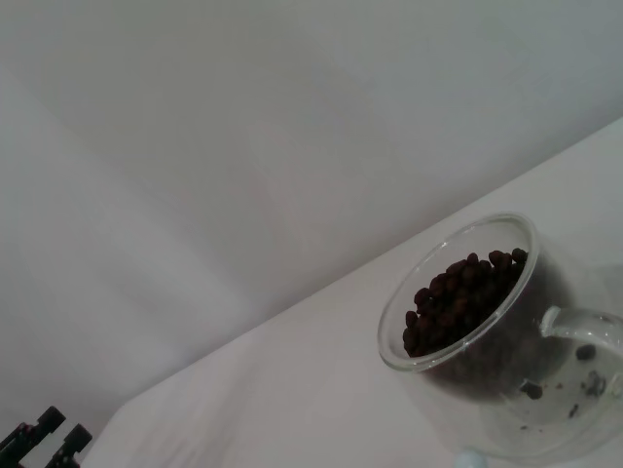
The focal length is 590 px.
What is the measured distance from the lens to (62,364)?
0.893m

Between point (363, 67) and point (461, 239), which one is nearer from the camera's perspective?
point (461, 239)

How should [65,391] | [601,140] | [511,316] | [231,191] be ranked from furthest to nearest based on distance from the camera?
[65,391] → [231,191] → [601,140] → [511,316]

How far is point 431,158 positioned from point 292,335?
226 millimetres

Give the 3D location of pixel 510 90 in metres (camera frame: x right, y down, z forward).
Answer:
(0.149, -0.113, 0.462)

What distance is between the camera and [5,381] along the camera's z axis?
3.168ft

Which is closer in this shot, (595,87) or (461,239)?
(461,239)

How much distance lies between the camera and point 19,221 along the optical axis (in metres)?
0.716

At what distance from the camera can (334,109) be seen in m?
0.516

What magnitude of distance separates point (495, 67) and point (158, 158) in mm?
337

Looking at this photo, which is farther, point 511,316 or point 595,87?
point 595,87

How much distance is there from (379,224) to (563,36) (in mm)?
230

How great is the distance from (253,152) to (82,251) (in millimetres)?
291

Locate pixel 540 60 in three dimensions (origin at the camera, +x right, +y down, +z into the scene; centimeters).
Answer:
(16.5, -13.0, 44.3)

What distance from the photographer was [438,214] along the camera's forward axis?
0.548m

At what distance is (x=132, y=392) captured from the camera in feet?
2.930

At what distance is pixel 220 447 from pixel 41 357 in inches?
18.91

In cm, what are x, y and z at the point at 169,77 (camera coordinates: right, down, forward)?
(-13.6, -14.4, 54.1)

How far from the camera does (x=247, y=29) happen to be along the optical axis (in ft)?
1.618

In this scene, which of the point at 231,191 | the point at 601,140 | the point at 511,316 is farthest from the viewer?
the point at 231,191

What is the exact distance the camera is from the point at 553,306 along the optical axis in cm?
22.9

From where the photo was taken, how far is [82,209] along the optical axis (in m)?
0.677

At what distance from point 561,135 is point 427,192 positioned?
0.399ft
